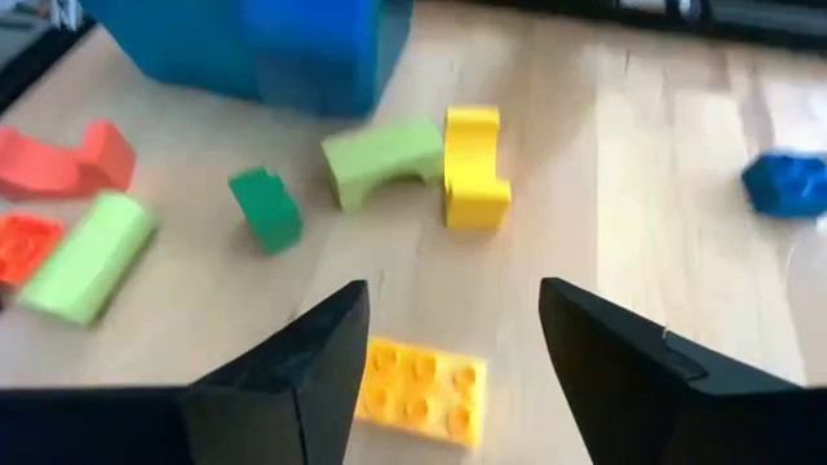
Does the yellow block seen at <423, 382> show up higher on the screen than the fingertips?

No.

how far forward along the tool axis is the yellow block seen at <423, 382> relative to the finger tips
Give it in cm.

About 3.8 cm.

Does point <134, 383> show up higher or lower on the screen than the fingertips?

Lower.

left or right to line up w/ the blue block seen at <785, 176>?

Right.

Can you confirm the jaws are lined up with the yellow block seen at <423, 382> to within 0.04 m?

No.

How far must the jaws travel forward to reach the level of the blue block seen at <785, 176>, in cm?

About 12.6 cm.

